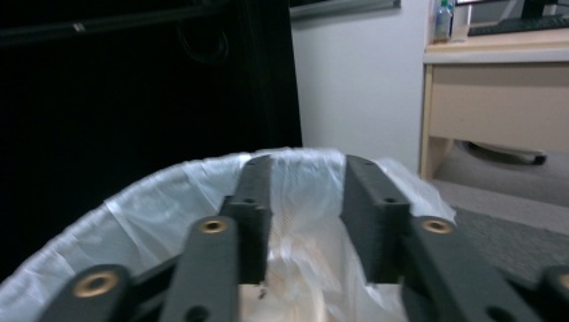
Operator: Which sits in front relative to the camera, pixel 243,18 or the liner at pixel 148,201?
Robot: The liner at pixel 148,201
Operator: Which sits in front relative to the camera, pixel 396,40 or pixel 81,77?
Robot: Pixel 81,77
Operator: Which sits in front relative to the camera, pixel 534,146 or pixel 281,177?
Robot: Pixel 281,177
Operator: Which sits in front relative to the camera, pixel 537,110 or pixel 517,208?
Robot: Pixel 537,110
